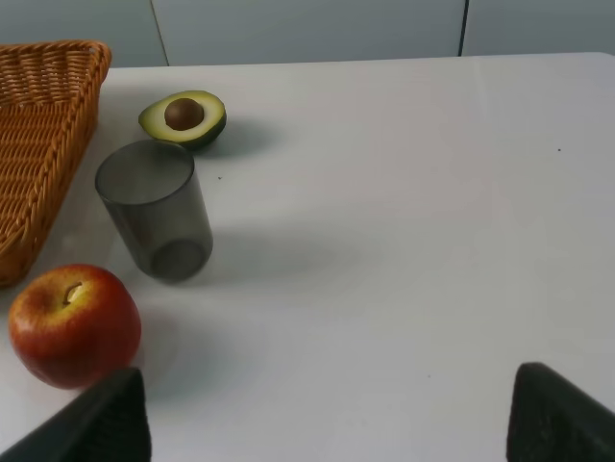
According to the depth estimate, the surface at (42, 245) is 50 centimeters from the camera.
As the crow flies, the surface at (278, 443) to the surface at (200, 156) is 30 centimeters.
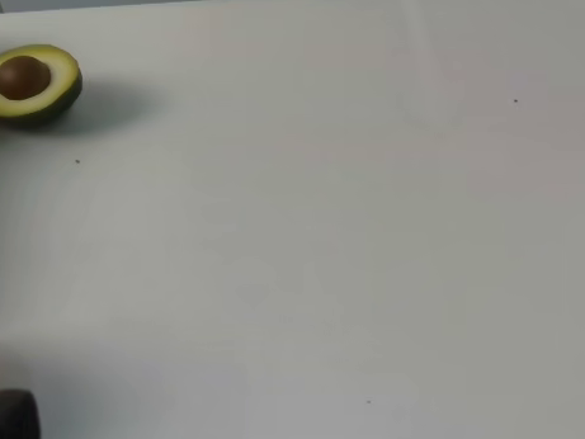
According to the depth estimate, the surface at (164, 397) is 41 centimeters from the camera.
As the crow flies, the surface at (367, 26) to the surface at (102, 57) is 22 centimeters.
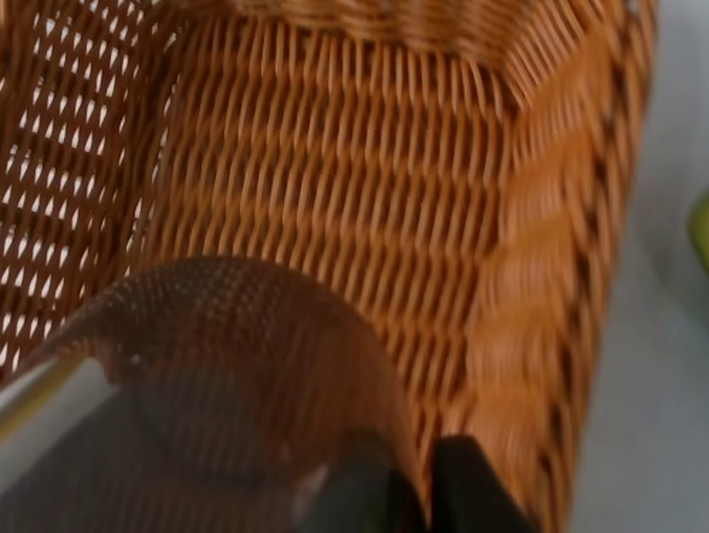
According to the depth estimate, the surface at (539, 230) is 25 centimeters from the camera.
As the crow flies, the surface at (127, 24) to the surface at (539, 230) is 16 centimeters.
